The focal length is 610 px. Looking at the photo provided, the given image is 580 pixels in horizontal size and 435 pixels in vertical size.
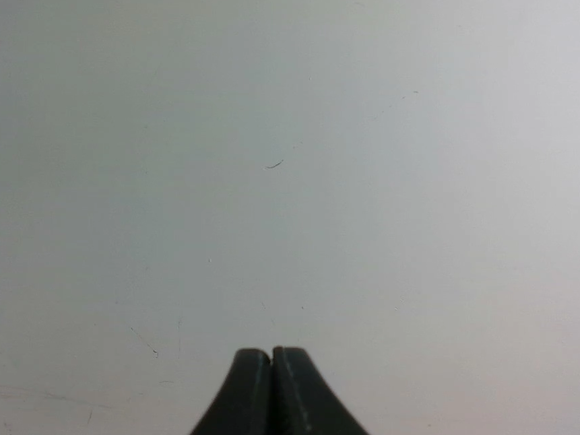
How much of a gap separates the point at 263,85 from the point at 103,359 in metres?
0.352

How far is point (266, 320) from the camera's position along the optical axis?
67.0cm

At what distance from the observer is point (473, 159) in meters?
0.640

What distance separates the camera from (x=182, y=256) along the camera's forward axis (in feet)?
2.151

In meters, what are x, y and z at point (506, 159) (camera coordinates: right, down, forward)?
(0.220, -0.058, 0.641)

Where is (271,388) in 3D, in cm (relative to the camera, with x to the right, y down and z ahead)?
(-0.3, 2.8, 9.8)

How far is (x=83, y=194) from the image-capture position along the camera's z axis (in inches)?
25.29

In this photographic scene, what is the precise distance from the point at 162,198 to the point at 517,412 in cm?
45.8

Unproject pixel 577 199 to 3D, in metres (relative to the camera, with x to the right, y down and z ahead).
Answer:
(0.294, -0.018, 0.650)

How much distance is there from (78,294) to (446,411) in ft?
1.415

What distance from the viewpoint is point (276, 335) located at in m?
0.673

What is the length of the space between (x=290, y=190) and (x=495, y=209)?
0.700 ft

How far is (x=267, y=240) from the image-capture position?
25.76 inches

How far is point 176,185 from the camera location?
64.2 cm

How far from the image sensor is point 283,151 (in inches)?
25.05

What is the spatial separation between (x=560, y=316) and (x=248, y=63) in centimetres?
42.5

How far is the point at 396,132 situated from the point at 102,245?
33.4 centimetres

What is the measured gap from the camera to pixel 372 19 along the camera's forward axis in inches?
24.11
